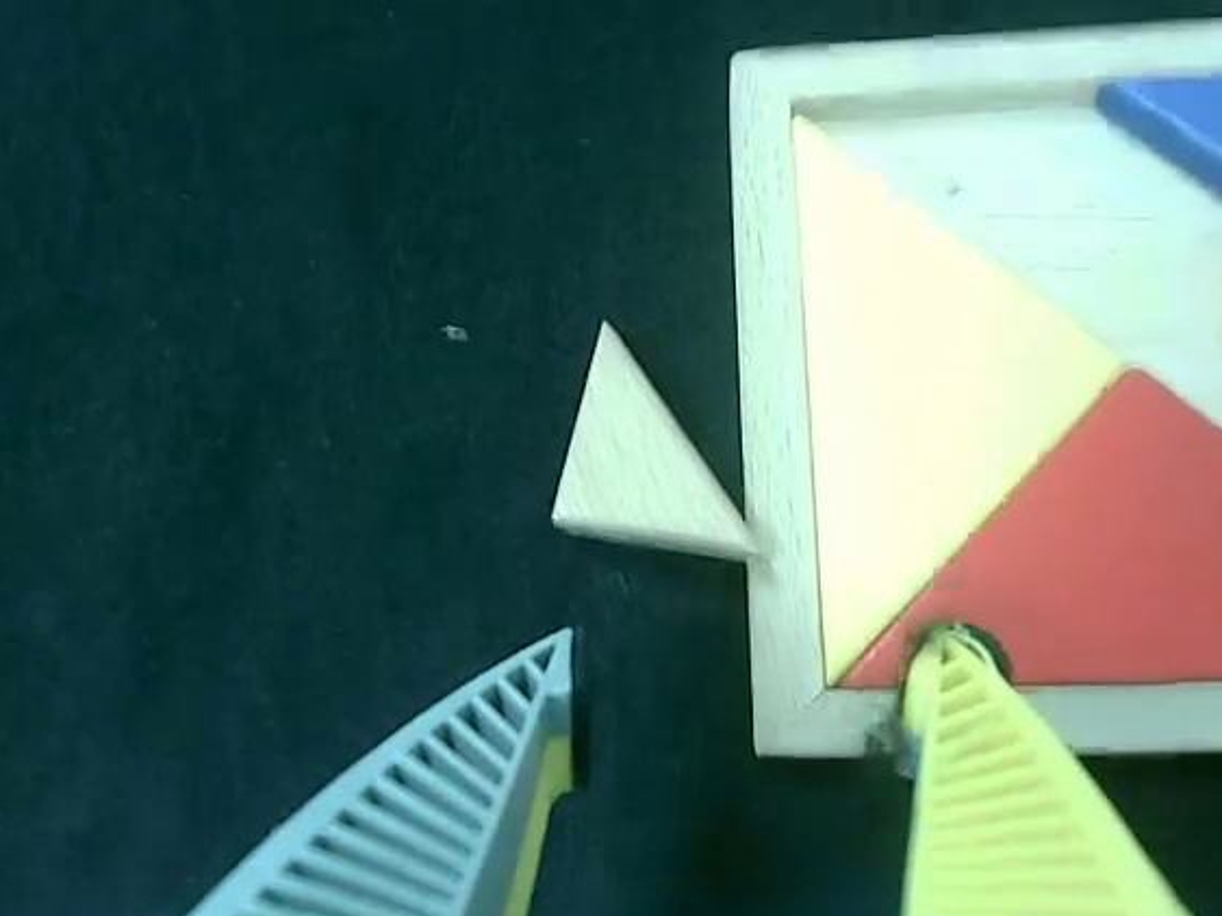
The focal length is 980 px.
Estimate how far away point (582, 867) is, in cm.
14.5
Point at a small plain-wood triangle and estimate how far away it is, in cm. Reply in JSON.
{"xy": [632, 465], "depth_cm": 15.3}
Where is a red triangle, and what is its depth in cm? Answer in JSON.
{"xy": [1134, 543], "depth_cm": 14.5}
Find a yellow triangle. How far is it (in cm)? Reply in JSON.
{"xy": [914, 411], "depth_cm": 15.4}
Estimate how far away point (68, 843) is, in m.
0.153
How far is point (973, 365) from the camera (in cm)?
15.5
